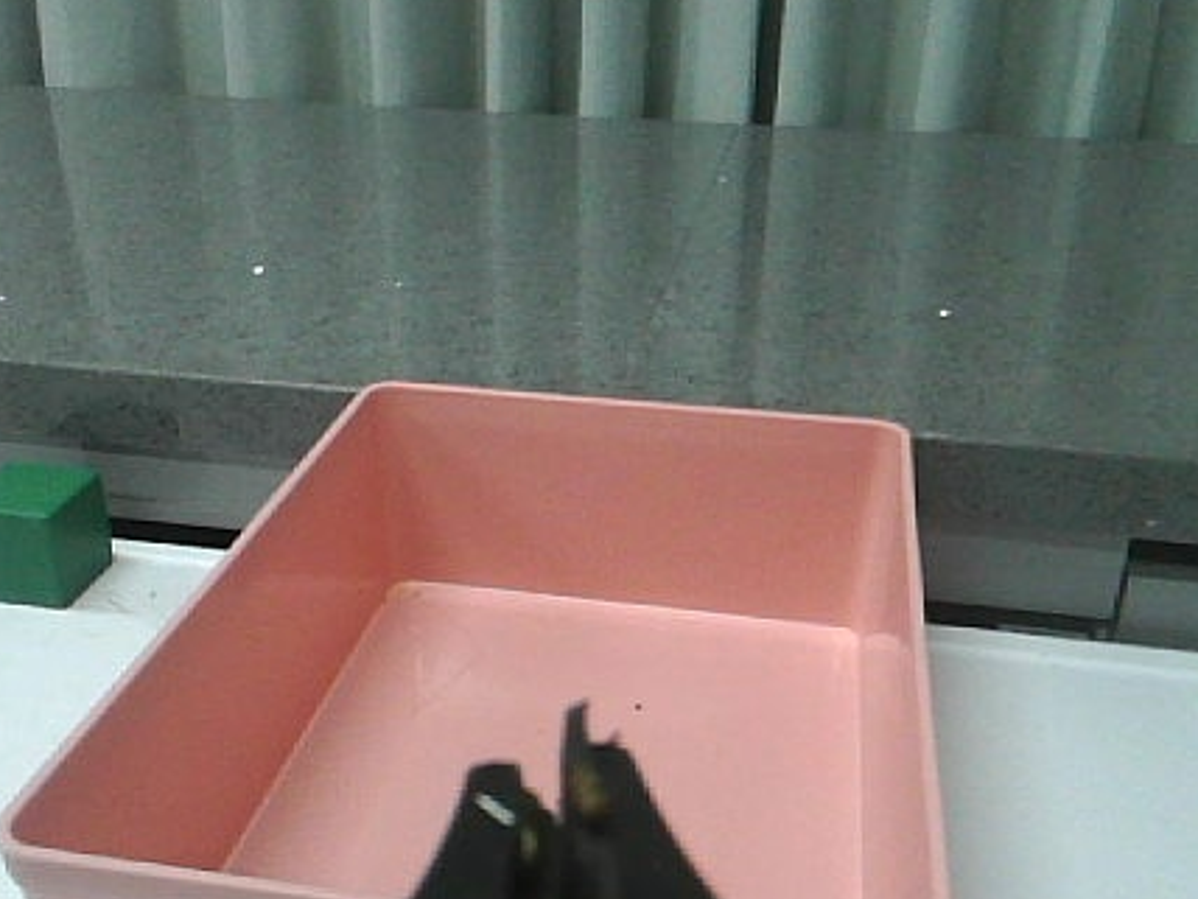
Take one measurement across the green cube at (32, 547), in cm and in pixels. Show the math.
Physical span ≈ 6.5 cm
Opposite edges: (32, 466), (32, 603)
Span in the image = 603 − 466 = 137 px
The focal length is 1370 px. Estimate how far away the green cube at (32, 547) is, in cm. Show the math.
Depth = focal length × physical span ÷ span in the image = 1370 × 6.5 ÷ 137 = 65.0 cm
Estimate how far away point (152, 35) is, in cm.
129.1
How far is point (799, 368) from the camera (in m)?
0.661
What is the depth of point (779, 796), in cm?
51.5
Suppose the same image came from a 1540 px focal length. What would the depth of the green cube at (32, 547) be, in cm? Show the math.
Depth = focal length × physical span ÷ span in the image = 1540 × 6.5 ÷ 137 = 73.1 cm
